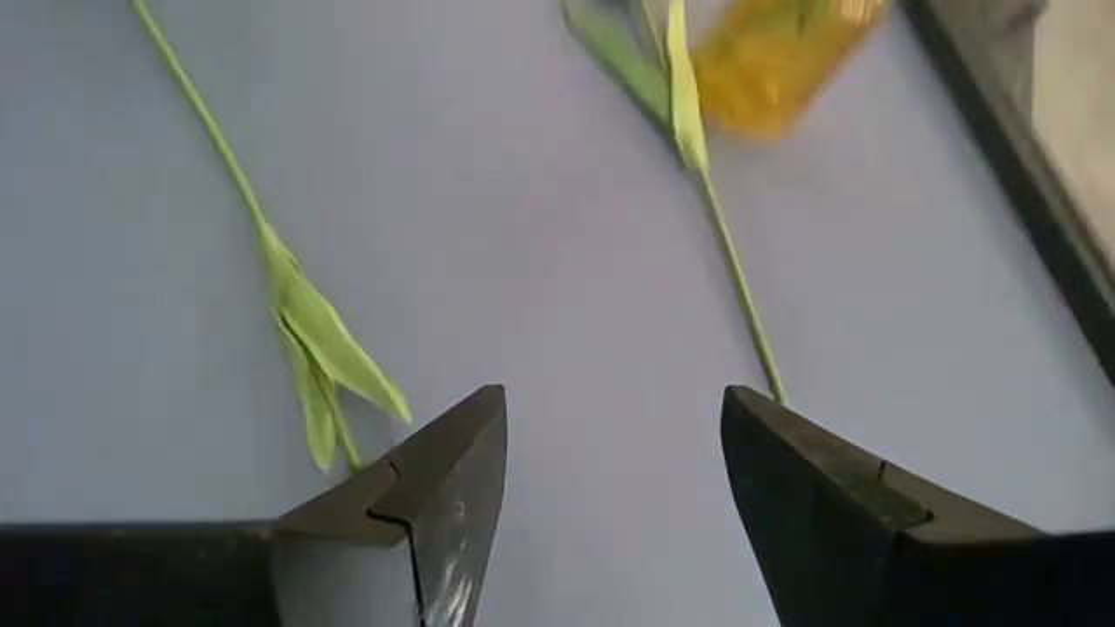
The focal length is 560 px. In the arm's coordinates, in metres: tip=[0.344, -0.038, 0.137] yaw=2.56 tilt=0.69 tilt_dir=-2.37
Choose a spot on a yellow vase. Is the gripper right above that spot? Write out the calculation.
Yellow vase: at (779, 42)
Where the gripper would land: (534, 458)
Error right in the image ≈ 0.103 m
Error up in the image ≈ 0.185 m
Image right, in the arm's axes = (cos(yaw), sin(yaw)) = (cos(2.56), sin(2.56)) = (-0.836, 0.549)
Image up, in the arm's axes = (-sin(yaw), cos(yaw)) = (-0.549, -0.836)
Move = error right × image right + error up × image up = 0.103 × (-0.836, 0.549) + 0.185 × (-0.549, -0.836) = (-0.188, -0.098) m
Goal = tip + move = (0.344, -0.038) + (-0.188, -0.098) = (0.156, -0.136) m
Distance to move = √((-0.188)² + (-0.098)²) = 0.212 m
Lined up (within 0.02 m)? 0.212 ≥ 0.02, so no
